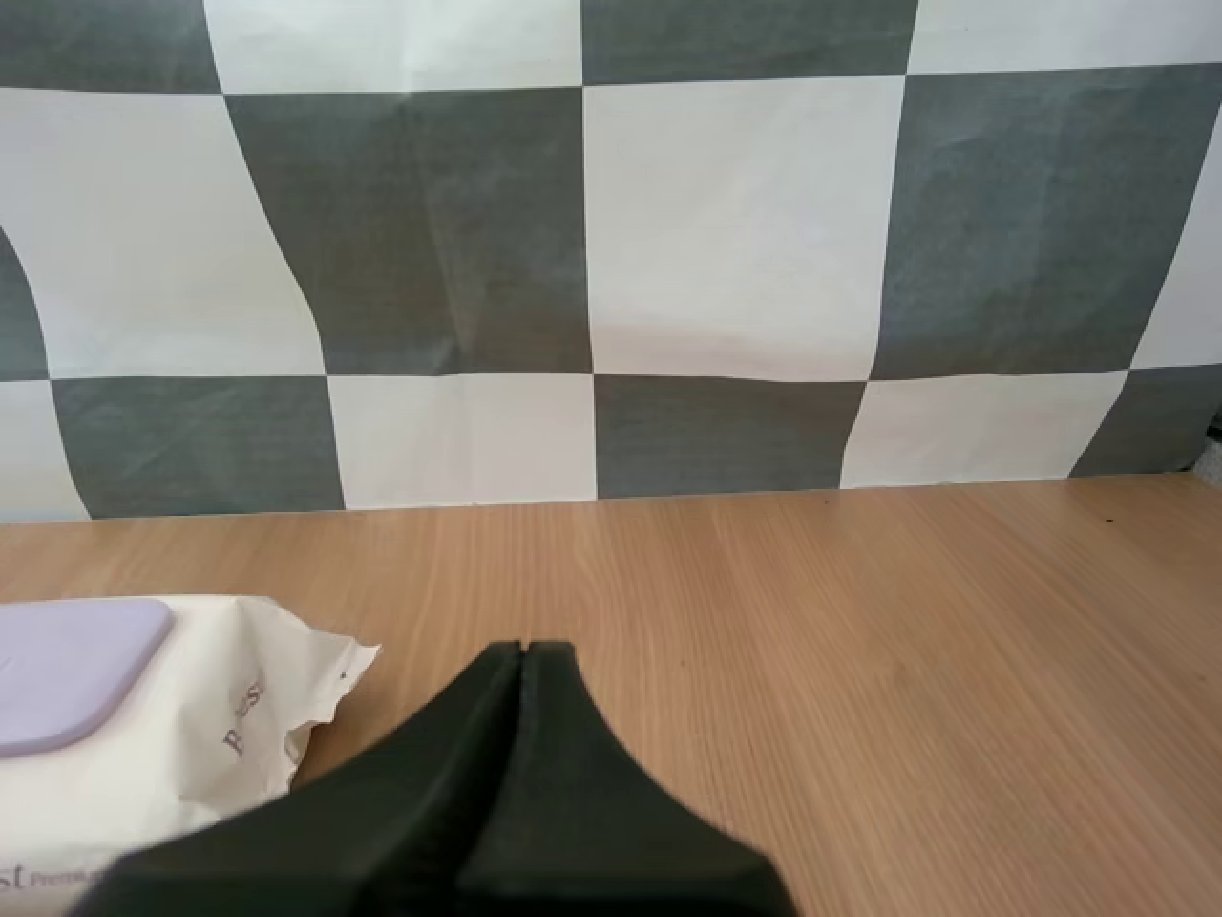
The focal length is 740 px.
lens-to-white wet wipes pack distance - 9.0 in
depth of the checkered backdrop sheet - 15.1 in
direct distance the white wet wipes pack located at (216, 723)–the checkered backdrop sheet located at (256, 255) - 10.0 in
